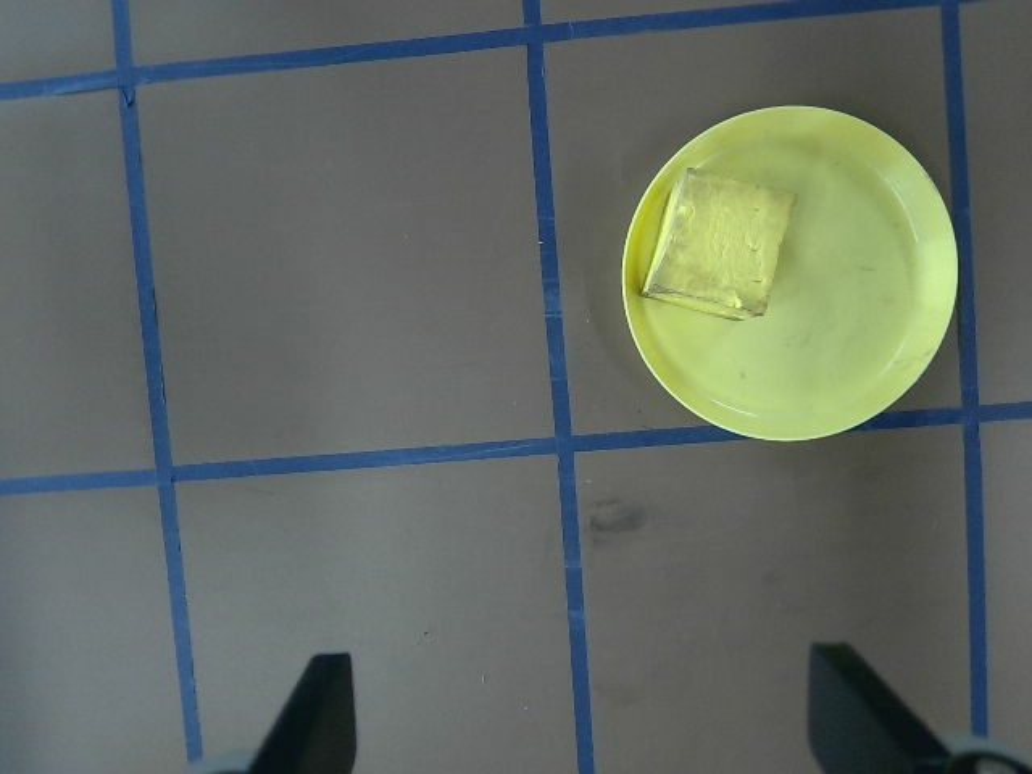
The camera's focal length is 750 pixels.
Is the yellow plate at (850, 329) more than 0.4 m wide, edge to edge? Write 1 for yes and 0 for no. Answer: 0
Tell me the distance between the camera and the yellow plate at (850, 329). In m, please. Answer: 0.431 m
